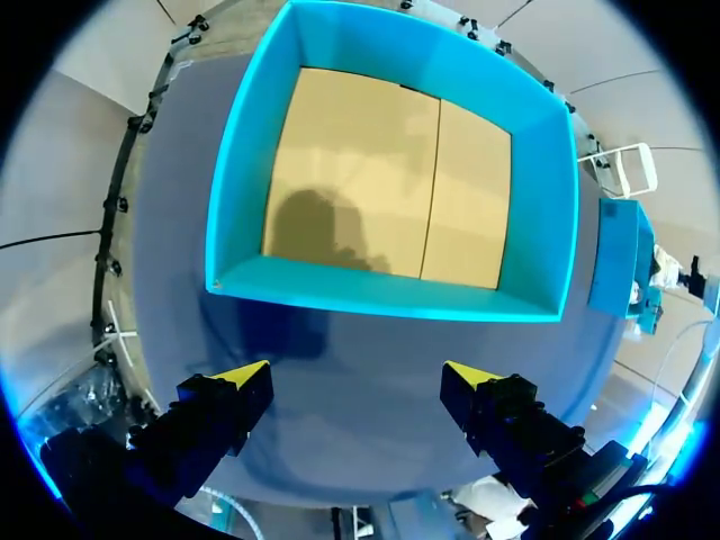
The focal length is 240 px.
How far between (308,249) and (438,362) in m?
0.268

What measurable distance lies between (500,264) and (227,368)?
45.9cm

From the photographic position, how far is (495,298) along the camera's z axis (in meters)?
0.269

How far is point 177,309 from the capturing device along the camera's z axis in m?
0.280

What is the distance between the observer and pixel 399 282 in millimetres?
264

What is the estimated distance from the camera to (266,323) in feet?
0.995

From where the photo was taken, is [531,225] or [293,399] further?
[293,399]

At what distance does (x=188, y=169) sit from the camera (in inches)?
9.65

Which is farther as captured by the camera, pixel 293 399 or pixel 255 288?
pixel 293 399

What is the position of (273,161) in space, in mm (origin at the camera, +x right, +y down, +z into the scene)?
(-106, -144, 262)

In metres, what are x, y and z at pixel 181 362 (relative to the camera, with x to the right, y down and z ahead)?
(-0.292, 0.144, 0.295)

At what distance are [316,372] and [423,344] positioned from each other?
166mm

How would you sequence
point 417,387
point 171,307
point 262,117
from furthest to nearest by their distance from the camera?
point 417,387 > point 171,307 > point 262,117

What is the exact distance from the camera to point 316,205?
11.10 inches

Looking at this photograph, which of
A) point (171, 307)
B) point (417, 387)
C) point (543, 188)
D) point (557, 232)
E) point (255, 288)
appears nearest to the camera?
point (255, 288)

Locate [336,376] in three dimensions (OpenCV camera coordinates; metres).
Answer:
(-0.031, 0.151, 0.333)

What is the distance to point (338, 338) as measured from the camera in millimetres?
322

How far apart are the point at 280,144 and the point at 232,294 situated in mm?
209

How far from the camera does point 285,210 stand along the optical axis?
10.90 inches

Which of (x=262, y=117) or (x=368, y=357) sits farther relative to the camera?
(x=368, y=357)

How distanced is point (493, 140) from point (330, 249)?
0.317 meters

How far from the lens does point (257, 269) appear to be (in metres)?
0.209

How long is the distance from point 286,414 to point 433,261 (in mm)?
337
